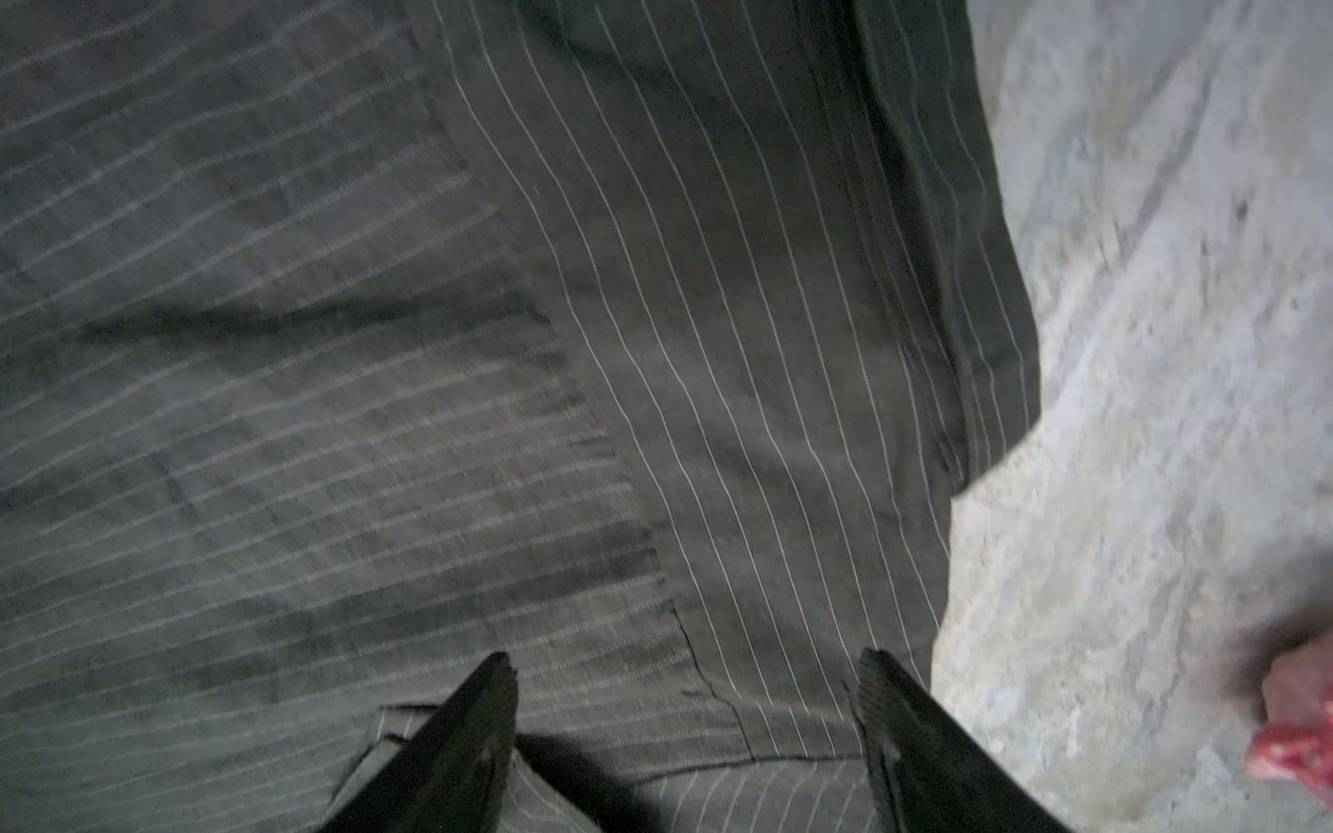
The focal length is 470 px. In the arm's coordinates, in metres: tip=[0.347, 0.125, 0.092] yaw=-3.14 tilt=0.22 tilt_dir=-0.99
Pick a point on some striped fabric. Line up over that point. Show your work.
Striped fabric: at (516, 325)
Spot straight below the gripper: (699, 485)
Error right in the image ≈ -0.065 m
Error up in the image ≈ 0.055 m
Image right, in the arm's axes = (cos(yaw), sin(yaw)) = (cos(-3.14), sin(-3.14)) = (-1.000, -0.002)
Image up, in the arm's axes = (-sin(yaw), cos(yaw)) = (0.002, -1.000)
Move = error right × image right + error up × image up = -0.065 × (-1.000, -0.002) + 0.055 × (0.002, -1.000) = (0.065, -0.055) m
Goal = tip + move = (0.347, 0.125) + (0.065, -0.055) = (0.412, 0.070) m
Length of the move = √(0.065² + (-0.055)²) = 0.085 m
Lined up to begin with (within 0.02 m)? 0.085 ≥ 0.02, so no
